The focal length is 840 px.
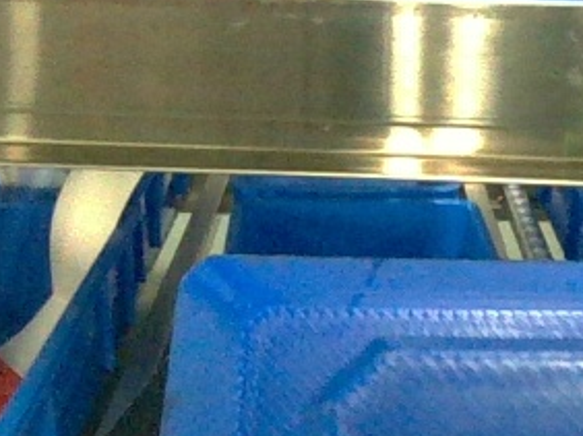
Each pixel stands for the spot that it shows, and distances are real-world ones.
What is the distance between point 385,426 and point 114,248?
0.951 m

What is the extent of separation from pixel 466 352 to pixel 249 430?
1.7 centimetres

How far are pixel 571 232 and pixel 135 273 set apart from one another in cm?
60.7

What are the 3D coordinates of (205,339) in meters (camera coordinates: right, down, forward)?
(-0.007, 0.010, 0.068)

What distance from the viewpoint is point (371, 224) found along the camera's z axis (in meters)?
1.097

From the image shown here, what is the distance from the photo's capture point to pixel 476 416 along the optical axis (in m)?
0.063

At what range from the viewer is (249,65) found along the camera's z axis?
389mm

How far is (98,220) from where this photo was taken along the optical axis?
1030 millimetres

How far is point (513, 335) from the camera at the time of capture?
0.065 m

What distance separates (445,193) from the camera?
1.061 metres

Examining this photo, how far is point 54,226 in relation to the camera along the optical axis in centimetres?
105.9

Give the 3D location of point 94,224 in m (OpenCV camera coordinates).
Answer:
(-0.236, 0.006, 1.032)

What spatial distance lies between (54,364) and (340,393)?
0.769 m

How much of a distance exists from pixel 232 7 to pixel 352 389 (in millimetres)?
331

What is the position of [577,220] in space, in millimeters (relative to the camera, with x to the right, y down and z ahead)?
(396, 3, 1134)

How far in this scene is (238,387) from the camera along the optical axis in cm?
6.5

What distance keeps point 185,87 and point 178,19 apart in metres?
0.034

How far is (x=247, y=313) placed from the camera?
0.067m
